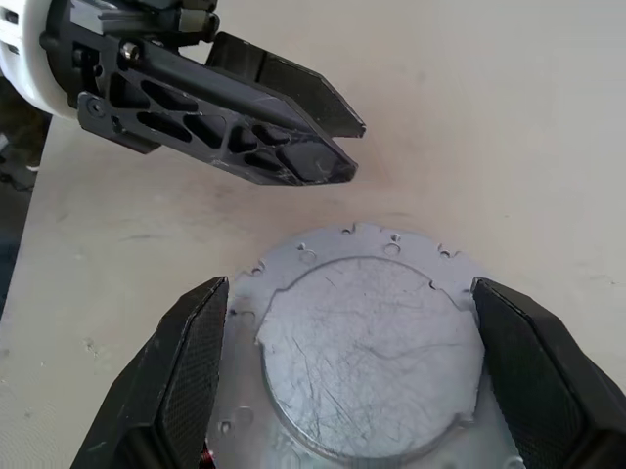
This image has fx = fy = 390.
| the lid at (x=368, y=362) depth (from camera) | 0.090 m |
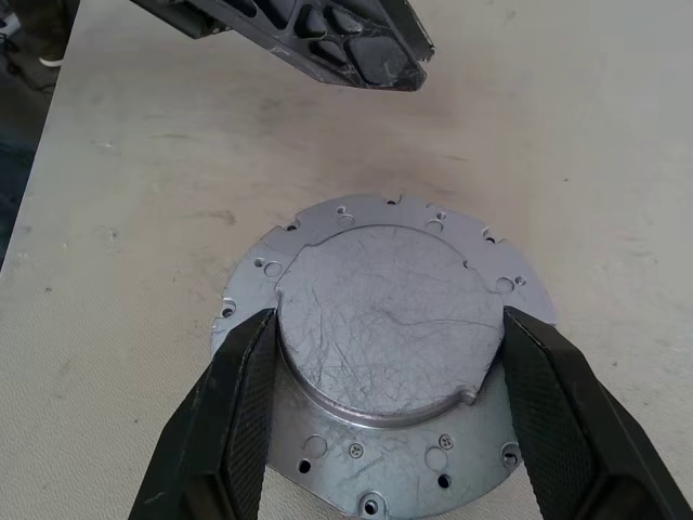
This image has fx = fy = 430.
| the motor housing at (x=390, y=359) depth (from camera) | 0.095 m |
